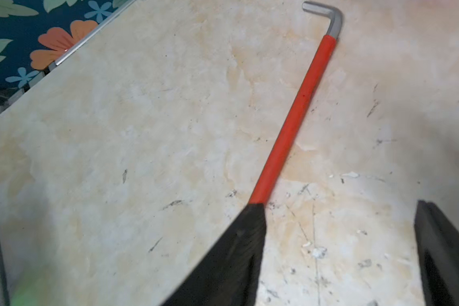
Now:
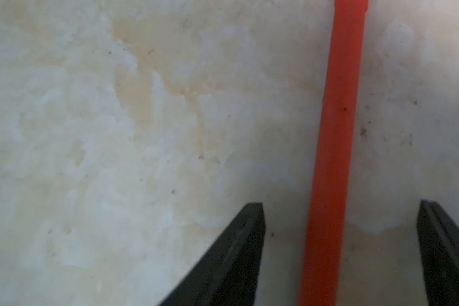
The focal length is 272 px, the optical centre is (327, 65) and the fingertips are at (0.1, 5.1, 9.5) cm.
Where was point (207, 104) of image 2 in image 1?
[257, 86]
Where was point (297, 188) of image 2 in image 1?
[279, 125]
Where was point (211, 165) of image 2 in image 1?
[252, 109]
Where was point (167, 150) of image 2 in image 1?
[238, 100]
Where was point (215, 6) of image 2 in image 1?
[271, 49]
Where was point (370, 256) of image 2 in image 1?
[299, 158]
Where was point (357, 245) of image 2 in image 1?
[296, 153]
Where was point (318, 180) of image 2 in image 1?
[287, 121]
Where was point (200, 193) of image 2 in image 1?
[245, 119]
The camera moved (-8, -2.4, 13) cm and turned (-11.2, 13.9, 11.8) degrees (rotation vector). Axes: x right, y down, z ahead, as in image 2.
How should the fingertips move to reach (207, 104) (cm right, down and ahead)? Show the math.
In image 1: (257, 86)
Lens distortion: small
Corrected for the turn = (257, 86) rotated by (11.2, -13.9, -11.8) degrees = (182, 55)
Parallax in y = 55 - 104 = -49 px
Pixels from centre = 55 - 65 = -10 px
Depth = (focal length * move down - pixels from centre * move ahead) / parallax = (272 * (-2.4) - (-10) * 13) / (-49) = (-652.8 - (-130)) / (-49) = -522.8 / (-49) = 10.7 cm
Right of the camera = (x - centre x) * depth / focal length = (207 - 327) * 10.7 / 272 = -4.7 cm
Down from the camera = (y - centre y) * depth / focal length = (104 - 65) * 10.7 / 272 = 1.5 cm
Offset = (right, down, depth) - fingertips = (-4.7, 1.5, 10.7) - (0.1, 5.1, 9.5) = (-4.8, -3.6, 1.2) cm
Between the fingers? no
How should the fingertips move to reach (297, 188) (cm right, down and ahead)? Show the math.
In image 1: (279, 125)
Lens distortion: small
Corrected for the turn = (279, 125) rotated by (11.2, -13.9, -11.8) degrees = (218, 89)
Parallax in y = 89 - 188 = -99 px
Pixels from centre = 89 - 65 = 24 px
Depth = (focal length * move down - pixels from centre * move ahead) / parallax = (272 * (-2.4) - 24 * 13) / (-99) = (-652.8 - 312) / (-99) = -964.8 / (-99) = 9.7 cm
Right of the camera: about -1.1 cm
Down from the camera: about 4.1 cm
Offset = (right, down, depth) - fingertips = (-1.1, 4.1, 9.7) - (0.1, 5.1, 9.5) = (-1.2, -1.0, 0.2) cm
Between the fingers? maybe
